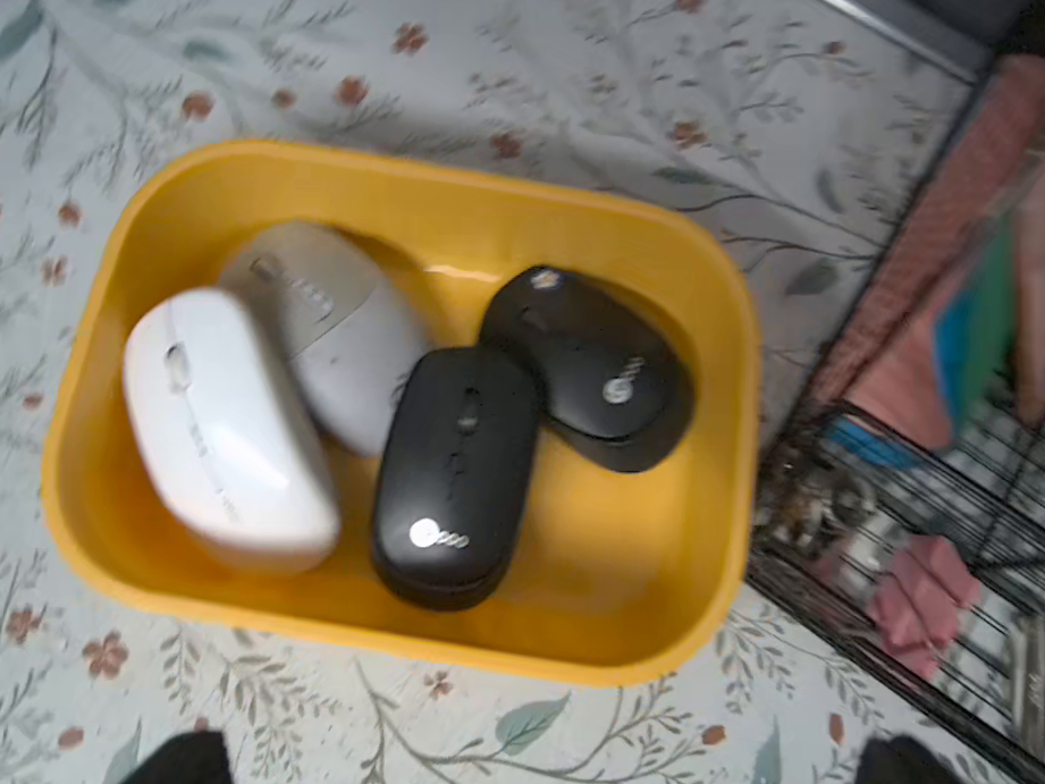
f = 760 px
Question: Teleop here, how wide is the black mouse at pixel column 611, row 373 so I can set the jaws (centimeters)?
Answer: 5.2 cm

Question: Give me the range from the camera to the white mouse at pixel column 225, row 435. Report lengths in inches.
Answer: 10.8 in

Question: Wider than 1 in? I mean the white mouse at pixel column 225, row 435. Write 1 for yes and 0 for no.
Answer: 1

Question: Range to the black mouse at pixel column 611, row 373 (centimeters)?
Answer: 30.9 cm

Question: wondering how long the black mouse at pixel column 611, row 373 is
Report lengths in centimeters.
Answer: 9.4 cm

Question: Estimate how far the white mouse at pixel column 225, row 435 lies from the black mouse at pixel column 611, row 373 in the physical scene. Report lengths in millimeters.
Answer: 146 mm

